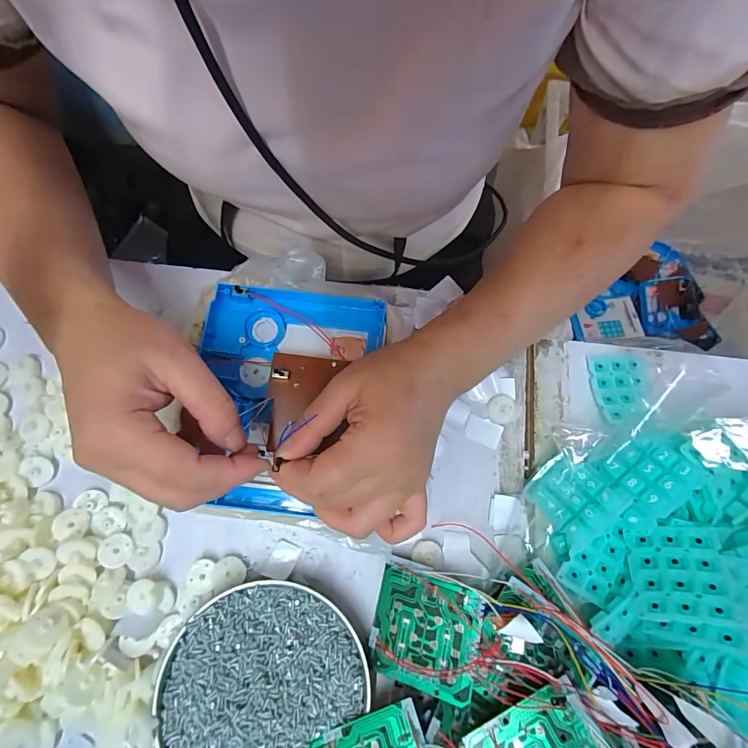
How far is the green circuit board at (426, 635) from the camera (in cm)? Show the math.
Edges: (440, 576), (415, 689)
Real span ≈ 8.0 cm
Apparent span = √((440 - 415)² + (689 - 576)²) = 116 px
Focal length ≈ 390 px
Depth = focal length × real span / apparent span = 390 × 8.0 / 116 = 26.9 cm
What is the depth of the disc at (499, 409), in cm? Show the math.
Edges: (501, 393), (501, 425)
Real span ≈ 2.7 cm
Apparent span = 425 - 393 = 32 px
Depth = focal length × real span / apparent span = 390 × 2.7 / 32 = 32.9 cm
